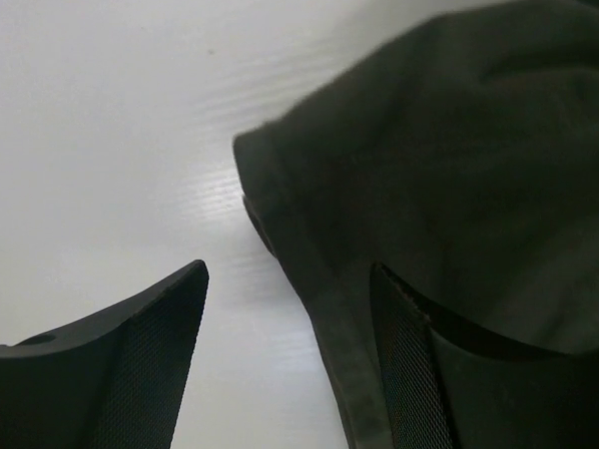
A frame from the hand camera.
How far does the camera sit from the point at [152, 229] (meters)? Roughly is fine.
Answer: 0.20 m
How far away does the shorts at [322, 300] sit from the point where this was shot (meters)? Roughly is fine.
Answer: 0.18 m
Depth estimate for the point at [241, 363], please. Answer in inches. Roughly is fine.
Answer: 8 in
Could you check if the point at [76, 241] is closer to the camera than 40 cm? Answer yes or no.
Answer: yes
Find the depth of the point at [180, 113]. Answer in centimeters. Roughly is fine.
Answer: 18 cm
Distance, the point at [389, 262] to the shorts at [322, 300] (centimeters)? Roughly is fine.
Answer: 4 cm
